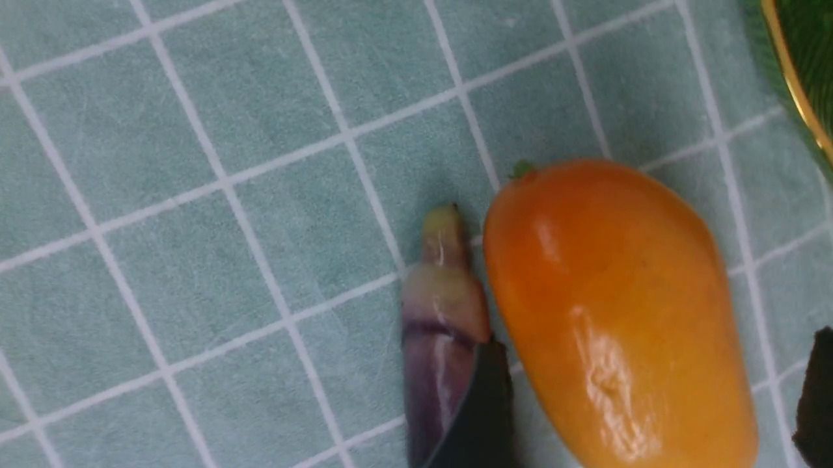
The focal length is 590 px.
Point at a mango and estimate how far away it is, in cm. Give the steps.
Position in the image: (604, 292)
Endpoints: (514, 344), (730, 300)
Apparent span = √((730 − 514)² + (344 − 300)²) = 220 px
Physical span ≈ 6.1 cm
Depth = focal length × physical span / apparent span = 590 × 6.1 / 220 = 16.4 cm
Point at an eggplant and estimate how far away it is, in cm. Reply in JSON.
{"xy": [442, 325], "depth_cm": 16.9}
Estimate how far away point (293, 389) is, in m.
0.19
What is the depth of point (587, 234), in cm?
15.2
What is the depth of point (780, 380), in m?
0.23
